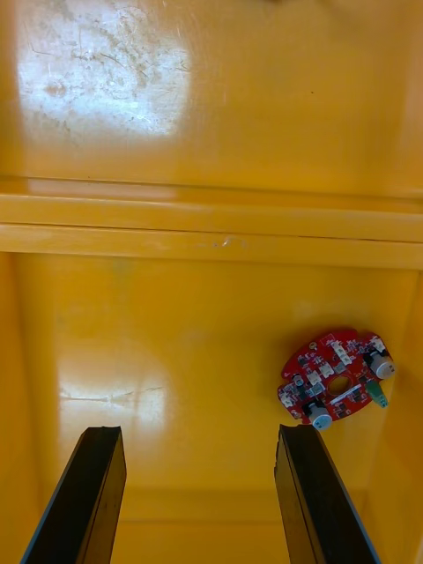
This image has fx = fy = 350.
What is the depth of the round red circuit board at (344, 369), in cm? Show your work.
Actual size ≈ 8.8 cm
Edges: (285, 406), (384, 345)
Size in pixels = √((384 − 285)² + (406 − 345)²) = 116 px
Distance = focal length × actual size / size in pixels = 350 × 8.8 / 116 = 26.6 cm
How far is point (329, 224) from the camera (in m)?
0.181
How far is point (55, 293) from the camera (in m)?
0.256
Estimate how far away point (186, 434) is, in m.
0.295
